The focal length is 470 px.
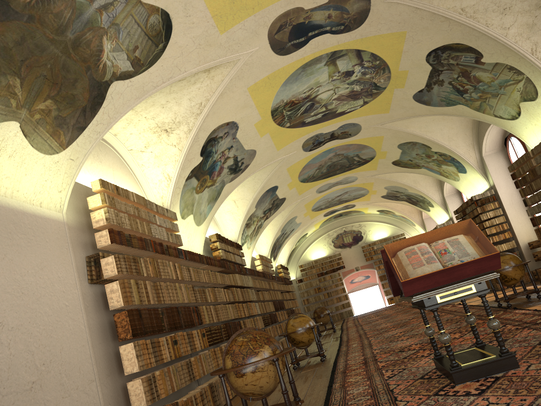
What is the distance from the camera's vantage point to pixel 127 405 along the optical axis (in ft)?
27.3

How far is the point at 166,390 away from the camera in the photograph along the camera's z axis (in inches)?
334

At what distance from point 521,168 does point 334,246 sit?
23.7 meters

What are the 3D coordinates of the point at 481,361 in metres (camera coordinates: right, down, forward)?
(2.66, 1.88, 5.92)

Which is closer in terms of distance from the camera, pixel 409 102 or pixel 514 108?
pixel 514 108

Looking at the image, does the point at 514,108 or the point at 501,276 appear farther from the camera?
the point at 514,108

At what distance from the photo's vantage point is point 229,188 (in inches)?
647

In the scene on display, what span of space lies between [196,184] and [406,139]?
988 cm

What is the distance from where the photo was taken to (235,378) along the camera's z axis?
21.0 ft

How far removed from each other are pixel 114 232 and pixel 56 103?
2.43 metres

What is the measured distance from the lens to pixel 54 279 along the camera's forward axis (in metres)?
7.24

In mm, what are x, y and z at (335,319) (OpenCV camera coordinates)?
(4819, 7937, 34879)

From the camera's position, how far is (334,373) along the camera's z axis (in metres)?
9.85

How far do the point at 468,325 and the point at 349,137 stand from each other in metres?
9.95

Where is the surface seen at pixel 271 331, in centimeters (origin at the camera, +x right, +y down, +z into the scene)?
(6, 522, 2052)

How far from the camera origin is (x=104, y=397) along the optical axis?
7.70 meters

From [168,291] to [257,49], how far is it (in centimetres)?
580

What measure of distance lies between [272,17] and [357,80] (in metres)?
4.84

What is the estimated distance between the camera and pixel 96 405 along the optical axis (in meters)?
7.28

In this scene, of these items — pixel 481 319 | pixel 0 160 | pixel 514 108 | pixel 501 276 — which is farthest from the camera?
pixel 514 108

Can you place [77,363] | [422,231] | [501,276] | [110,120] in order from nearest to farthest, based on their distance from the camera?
1. [77,363]
2. [110,120]
3. [501,276]
4. [422,231]

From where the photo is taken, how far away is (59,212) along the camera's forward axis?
26.3 ft

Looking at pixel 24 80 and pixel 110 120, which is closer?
pixel 24 80
